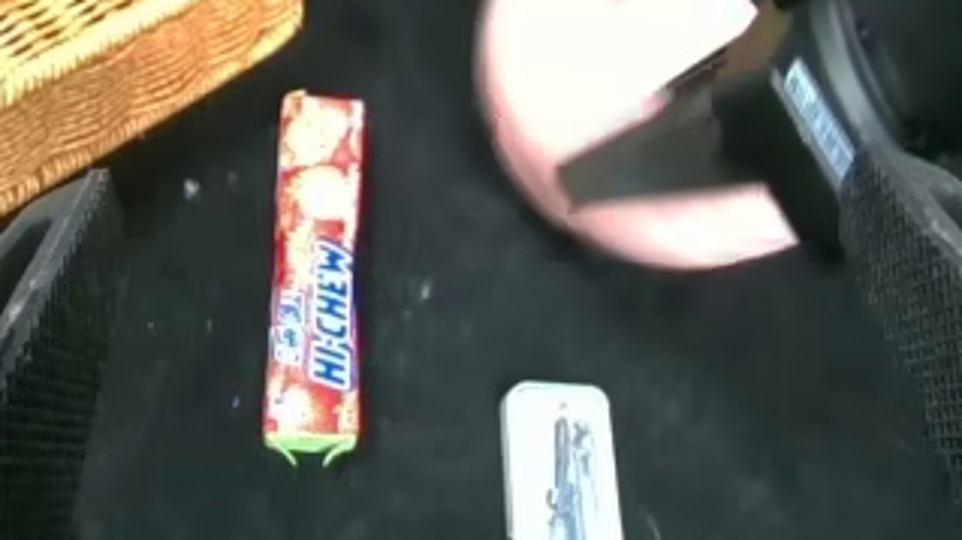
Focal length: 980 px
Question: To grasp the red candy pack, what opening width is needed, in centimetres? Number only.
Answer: 2.5

